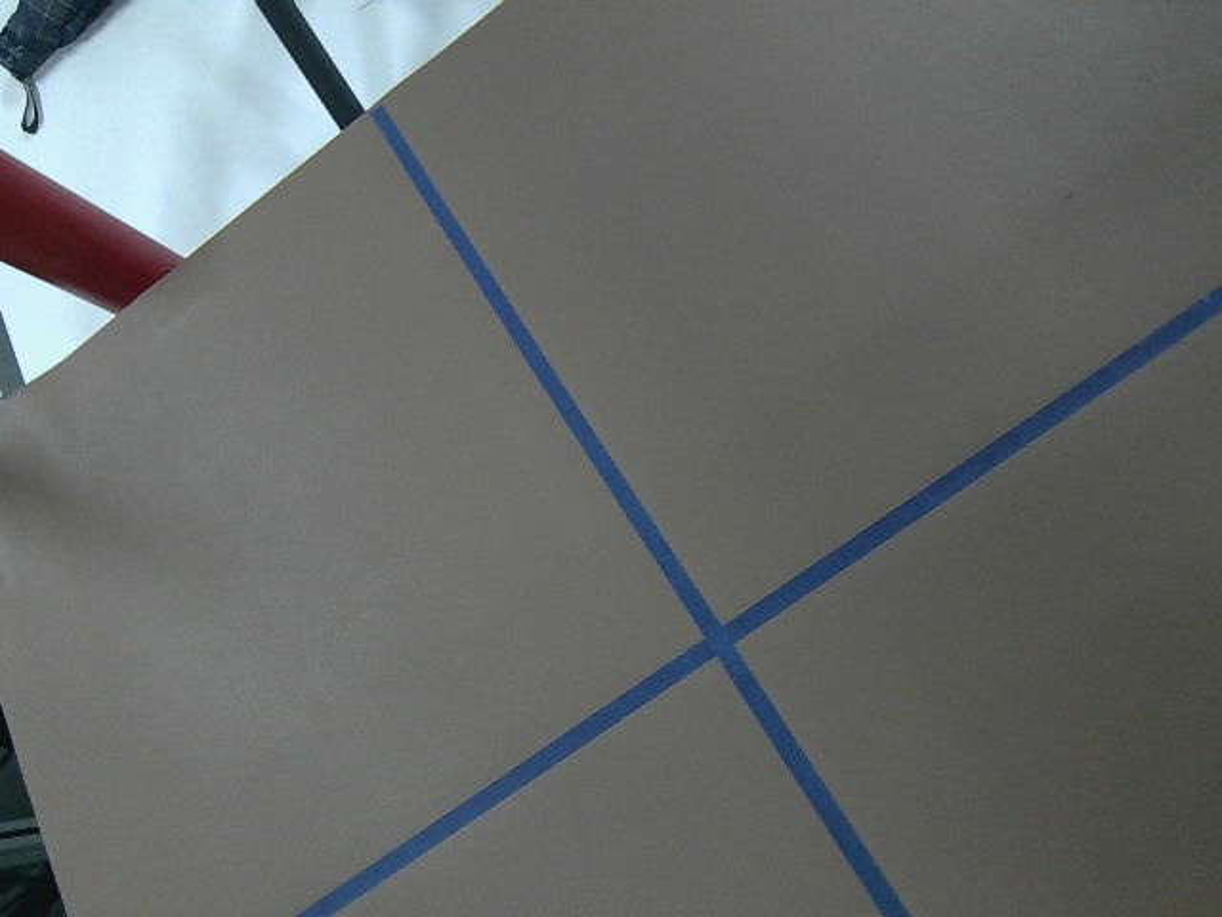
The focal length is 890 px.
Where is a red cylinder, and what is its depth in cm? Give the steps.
Pixel: (58, 237)
Opposite edges: (47, 280), (92, 204)
Size in the image = √((92 - 47)² + (280 - 204)²) = 88 px
Real size ≈ 5.8 cm
Distance = focal length · real size / size in the image = 890 · 5.8 / 88 = 58.7 cm
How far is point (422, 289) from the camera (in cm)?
52.1
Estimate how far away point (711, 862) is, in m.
0.40
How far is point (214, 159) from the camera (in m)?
0.74
